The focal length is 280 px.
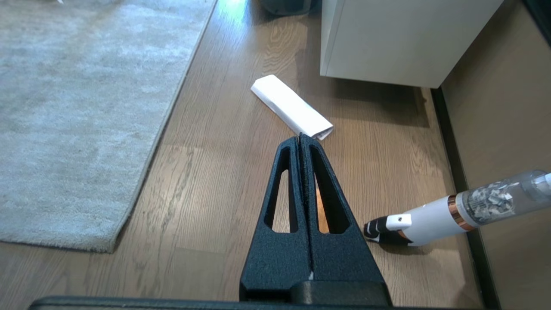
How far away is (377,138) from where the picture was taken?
891 millimetres

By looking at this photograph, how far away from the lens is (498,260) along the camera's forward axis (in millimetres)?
633

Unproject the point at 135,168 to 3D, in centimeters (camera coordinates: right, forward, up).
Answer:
(-39.5, 78.6, -3.8)

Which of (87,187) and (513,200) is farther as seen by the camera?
(87,187)

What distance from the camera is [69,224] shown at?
2.267 ft

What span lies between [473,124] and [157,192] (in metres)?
0.889

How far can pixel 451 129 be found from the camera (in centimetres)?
85.5

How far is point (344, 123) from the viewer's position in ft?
3.008

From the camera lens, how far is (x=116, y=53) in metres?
1.028

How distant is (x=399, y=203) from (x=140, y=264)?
2.271ft

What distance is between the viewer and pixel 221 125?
88.6cm

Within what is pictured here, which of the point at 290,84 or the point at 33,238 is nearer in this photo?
the point at 33,238

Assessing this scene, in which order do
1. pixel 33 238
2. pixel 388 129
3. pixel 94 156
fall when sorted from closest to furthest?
pixel 33 238, pixel 94 156, pixel 388 129

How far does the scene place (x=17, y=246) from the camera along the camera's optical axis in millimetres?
671

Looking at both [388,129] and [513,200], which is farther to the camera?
[388,129]

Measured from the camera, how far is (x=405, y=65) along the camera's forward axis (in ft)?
2.656

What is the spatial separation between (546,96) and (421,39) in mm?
308

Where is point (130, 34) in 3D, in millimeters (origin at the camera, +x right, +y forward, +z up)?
(-568, 1088, 472)

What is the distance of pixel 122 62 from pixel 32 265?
695mm

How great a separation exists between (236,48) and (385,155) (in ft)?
2.248

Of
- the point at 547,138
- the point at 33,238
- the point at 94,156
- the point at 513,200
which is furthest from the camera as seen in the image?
the point at 94,156

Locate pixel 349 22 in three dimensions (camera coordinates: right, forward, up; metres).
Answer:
(0.193, 0.711, 0.341)

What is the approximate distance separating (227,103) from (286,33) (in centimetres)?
44.3
